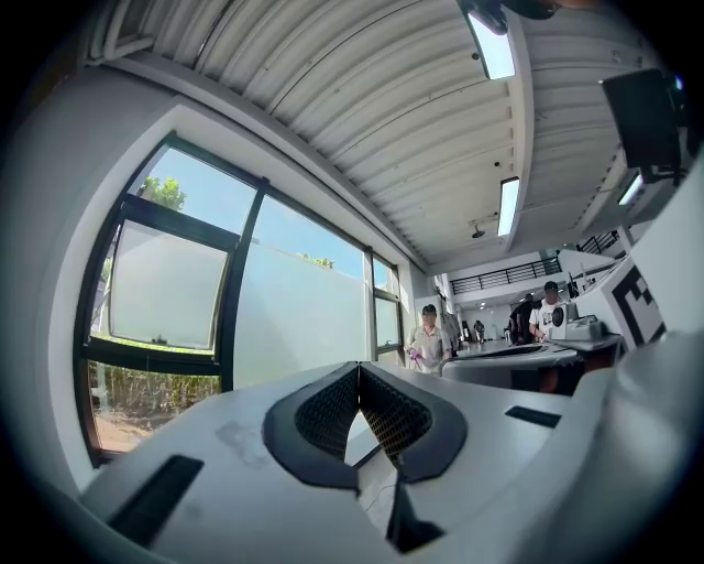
Work out how far the spot at pixel (340, 206) is from the camera's viewpoint. Report lengths in centimeters. -> 171 centimeters.
Q: distance between the spot at pixel (403, 331) and the spot at pixel (200, 291) in centimeters? -> 282 centimeters.
I'd like the distance from the camera to the spot at pixel (200, 291). Report lengths in centimeters. -> 95 centimeters.
farther from camera: the spot at pixel (224, 362) or the spot at pixel (403, 331)? -> The spot at pixel (403, 331).
Distance from the spot at pixel (361, 225) to the spot at pixel (224, 362) in centimeters? -> 194 centimeters.
If I'm looking through this camera, how far away is the spot at pixel (337, 129) in centimeters? -> 115 centimeters.
What depth would a depth sensor at the camera report for the spot at pixel (266, 158) in centimeters? -> 108 centimeters.
Is the spot at pixel (361, 225) less than 430 centimeters from the camera? Yes or no? -> Yes.
